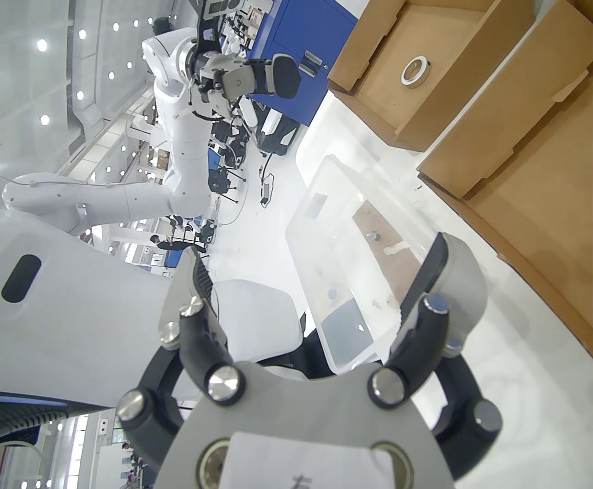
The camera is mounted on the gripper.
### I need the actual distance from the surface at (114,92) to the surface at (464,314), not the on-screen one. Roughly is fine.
Between the surface at (114,92) and the surface at (464,314), the distance is 7134 millimeters.

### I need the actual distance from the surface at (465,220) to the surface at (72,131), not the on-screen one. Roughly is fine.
Between the surface at (465,220) and the surface at (72,131), the distance is 6175 millimeters.

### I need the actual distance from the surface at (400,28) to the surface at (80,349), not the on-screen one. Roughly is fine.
Between the surface at (400,28) and the surface at (80,349), the distance is 769 millimeters.

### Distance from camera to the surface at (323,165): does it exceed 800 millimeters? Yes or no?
no

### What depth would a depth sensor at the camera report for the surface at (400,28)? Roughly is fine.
The depth of the surface at (400,28) is 424 millimeters.

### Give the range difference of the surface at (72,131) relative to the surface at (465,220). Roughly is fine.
The depth of the surface at (72,131) exceeds that of the surface at (465,220) by 3601 millimeters.

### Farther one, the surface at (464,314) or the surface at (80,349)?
Of the surface at (464,314) and the surface at (80,349), the one sitting further away is the surface at (80,349).

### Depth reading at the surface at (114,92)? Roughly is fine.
The surface at (114,92) appears at a camera distance of 4640 millimeters.

